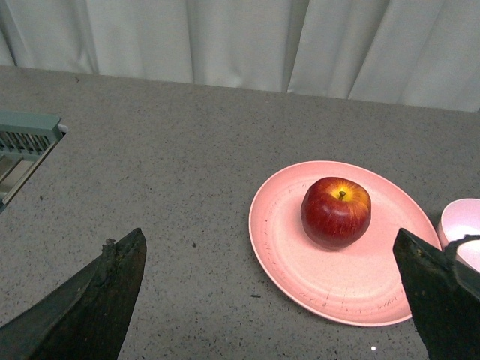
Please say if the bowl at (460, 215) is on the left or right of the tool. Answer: It's right for the bowl at (460, 215).
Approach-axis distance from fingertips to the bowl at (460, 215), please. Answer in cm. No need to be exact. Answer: 23 centimetres.
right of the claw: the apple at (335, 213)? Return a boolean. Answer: True
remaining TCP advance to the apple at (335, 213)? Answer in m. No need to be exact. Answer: 0.18 metres.
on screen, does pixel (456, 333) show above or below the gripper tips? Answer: In the frame, pixel (456, 333) is below the gripper tips.
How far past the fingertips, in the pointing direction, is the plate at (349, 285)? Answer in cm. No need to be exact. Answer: 15 centimetres forward.
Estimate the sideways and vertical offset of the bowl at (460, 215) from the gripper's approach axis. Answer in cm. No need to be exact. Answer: The alignment correction needed for the bowl at (460, 215) in the gripper's own frame is 28 centimetres right and 16 centimetres down.
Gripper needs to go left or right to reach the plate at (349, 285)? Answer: Right, no doubt.
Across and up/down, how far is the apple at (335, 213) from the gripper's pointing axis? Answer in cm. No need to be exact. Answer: The gripper should go 9 centimetres right and 12 centimetres down.
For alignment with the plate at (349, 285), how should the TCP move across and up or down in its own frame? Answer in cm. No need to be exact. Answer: You'd move 11 centimetres right and 20 centimetres down.
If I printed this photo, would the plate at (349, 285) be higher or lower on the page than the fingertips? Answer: The plate at (349, 285) is lower in the photo.
